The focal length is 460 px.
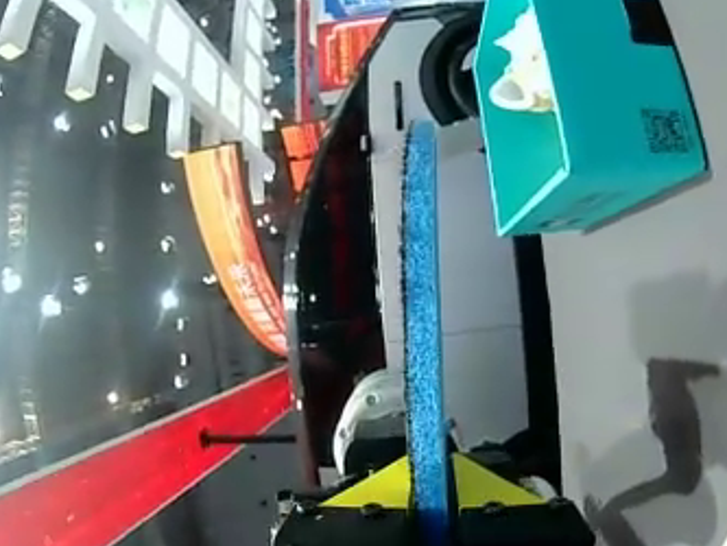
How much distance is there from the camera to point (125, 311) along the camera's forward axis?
5.645 metres

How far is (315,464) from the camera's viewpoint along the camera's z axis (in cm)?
275.5

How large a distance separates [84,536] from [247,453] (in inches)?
110.53

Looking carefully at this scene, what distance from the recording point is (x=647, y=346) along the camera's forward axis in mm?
479

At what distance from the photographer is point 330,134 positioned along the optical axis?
276.2cm

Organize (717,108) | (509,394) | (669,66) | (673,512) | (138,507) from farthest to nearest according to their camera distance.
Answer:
(138,507)
(509,394)
(673,512)
(669,66)
(717,108)

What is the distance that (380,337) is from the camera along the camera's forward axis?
2703 millimetres

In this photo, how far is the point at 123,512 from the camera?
15.416 ft

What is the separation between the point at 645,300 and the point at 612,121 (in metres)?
0.257

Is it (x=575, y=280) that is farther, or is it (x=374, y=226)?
(x=374, y=226)

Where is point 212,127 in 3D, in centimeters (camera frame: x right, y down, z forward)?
(-247.8, -232.2, 696.6)

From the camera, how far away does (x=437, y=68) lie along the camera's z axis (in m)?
2.658

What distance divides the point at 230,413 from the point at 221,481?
3.368ft

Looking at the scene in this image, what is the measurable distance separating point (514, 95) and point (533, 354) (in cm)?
223.6

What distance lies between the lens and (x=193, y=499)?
19.722ft

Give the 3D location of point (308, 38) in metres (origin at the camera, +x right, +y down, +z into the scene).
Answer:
(-0.978, -3.731, 6.720)

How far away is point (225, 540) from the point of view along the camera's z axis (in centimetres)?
595.8

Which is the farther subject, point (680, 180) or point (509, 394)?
point (509, 394)

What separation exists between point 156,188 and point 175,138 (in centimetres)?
82.8

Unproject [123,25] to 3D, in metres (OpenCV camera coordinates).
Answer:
(-3.518, -3.456, 5.233)

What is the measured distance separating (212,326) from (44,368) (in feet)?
9.230

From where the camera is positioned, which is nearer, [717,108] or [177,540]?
[717,108]

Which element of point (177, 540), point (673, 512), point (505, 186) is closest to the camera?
point (673, 512)
